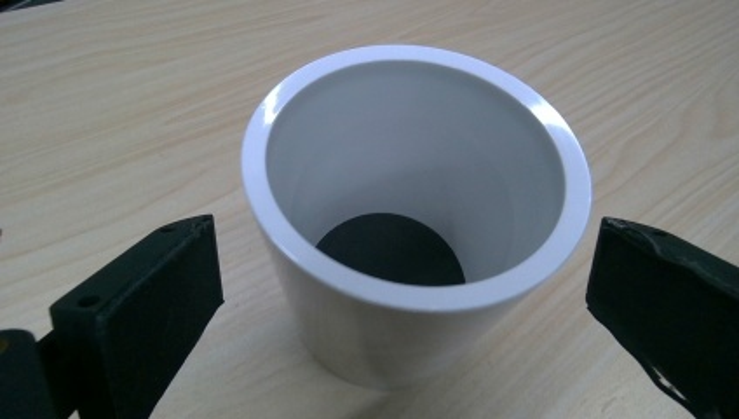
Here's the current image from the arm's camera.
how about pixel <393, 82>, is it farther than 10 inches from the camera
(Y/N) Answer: N
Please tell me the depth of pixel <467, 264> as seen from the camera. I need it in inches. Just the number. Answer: 6.1
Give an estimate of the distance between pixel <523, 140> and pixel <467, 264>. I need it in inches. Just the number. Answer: 2.4
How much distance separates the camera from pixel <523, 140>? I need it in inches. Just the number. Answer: 4.4
